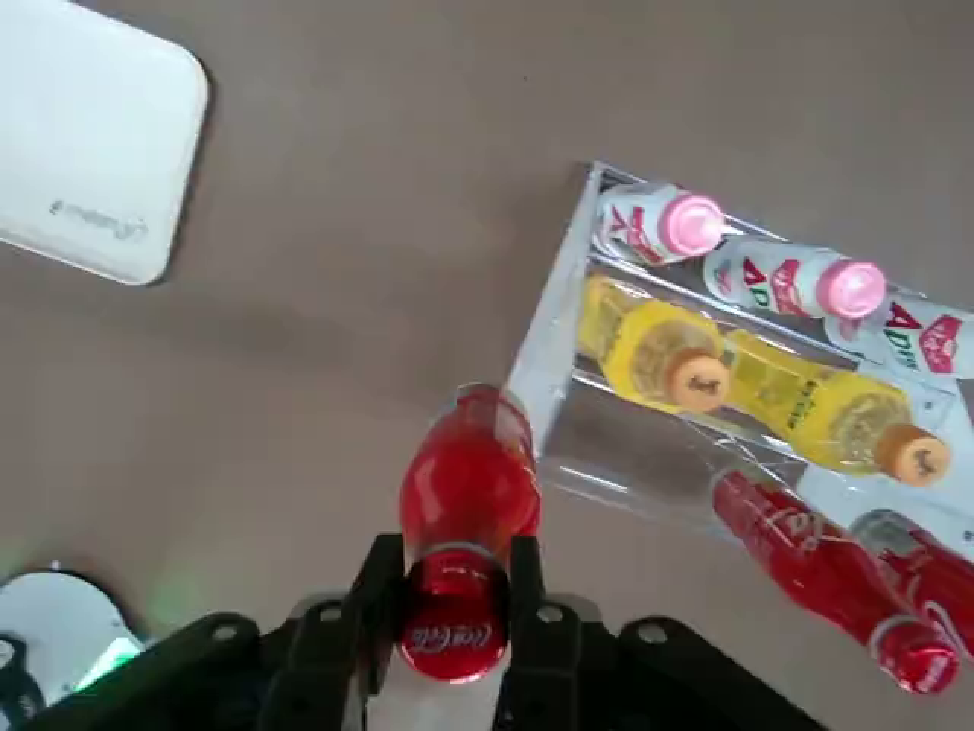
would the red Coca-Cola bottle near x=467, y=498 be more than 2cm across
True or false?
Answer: true
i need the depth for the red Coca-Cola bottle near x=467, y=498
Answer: 175mm
